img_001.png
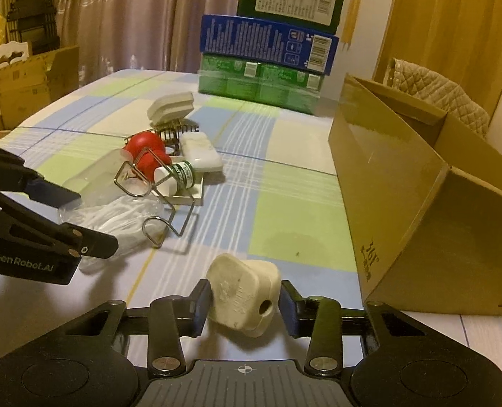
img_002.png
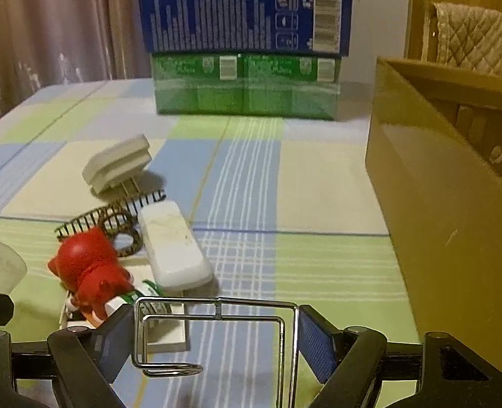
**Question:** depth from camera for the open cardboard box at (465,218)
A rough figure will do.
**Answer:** The estimated depth of the open cardboard box at (465,218) from the camera is 0.17 metres.

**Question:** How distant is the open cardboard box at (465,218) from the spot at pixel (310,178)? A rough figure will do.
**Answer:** The distance of the spot at pixel (310,178) from the open cardboard box at (465,218) is about 0.23 metres.

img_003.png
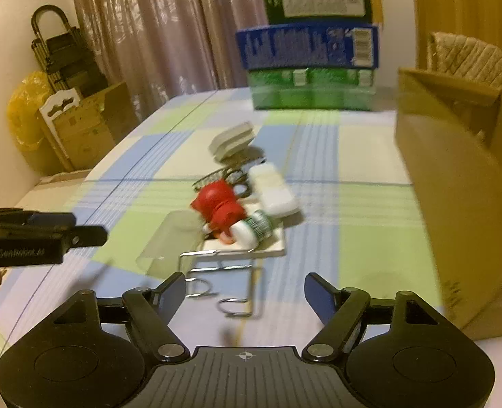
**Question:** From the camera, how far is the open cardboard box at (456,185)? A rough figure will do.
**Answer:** The distance from the camera to the open cardboard box at (456,185) is 0.16 metres.

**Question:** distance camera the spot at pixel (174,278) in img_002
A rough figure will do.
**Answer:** The spot at pixel (174,278) in img_002 appears at a camera distance of 0.24 metres.

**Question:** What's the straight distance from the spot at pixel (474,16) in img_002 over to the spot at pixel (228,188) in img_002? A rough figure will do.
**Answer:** Measured point to point, the spot at pixel (474,16) in img_002 and the spot at pixel (228,188) in img_002 are 0.59 metres apart.

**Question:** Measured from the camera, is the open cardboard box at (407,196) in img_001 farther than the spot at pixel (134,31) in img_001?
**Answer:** No

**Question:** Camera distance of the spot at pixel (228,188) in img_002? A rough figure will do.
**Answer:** The camera's distance to the spot at pixel (228,188) in img_002 comes out to 0.37 metres.

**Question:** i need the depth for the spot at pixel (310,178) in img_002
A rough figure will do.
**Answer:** The depth of the spot at pixel (310,178) in img_002 is 0.39 metres.

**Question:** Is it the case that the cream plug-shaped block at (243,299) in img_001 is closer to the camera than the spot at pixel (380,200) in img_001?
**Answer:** Yes

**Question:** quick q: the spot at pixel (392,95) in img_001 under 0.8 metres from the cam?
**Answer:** Yes

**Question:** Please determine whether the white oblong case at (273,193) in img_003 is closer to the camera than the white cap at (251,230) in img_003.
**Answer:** No

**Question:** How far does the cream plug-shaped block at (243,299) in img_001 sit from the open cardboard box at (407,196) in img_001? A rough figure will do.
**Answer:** Measured in 3D, the distance from the open cardboard box at (407,196) in img_001 to the cream plug-shaped block at (243,299) in img_001 is 0.13 metres.

